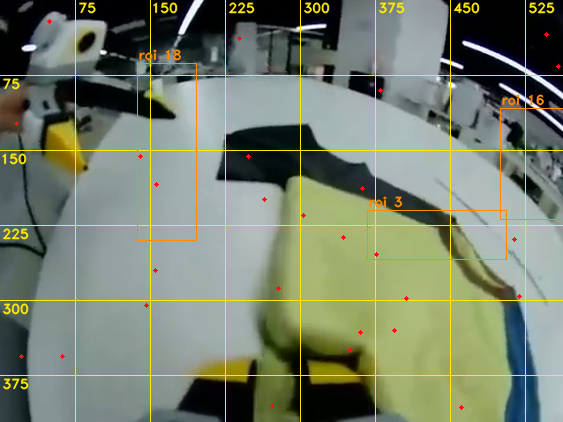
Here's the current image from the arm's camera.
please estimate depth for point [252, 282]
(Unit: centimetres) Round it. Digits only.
16
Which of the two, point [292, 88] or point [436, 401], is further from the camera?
point [292, 88]
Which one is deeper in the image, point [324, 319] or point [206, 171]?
point [206, 171]
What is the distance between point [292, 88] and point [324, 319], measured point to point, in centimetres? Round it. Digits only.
100
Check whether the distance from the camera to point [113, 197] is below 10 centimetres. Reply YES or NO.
NO
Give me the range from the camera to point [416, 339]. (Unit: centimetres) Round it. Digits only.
11
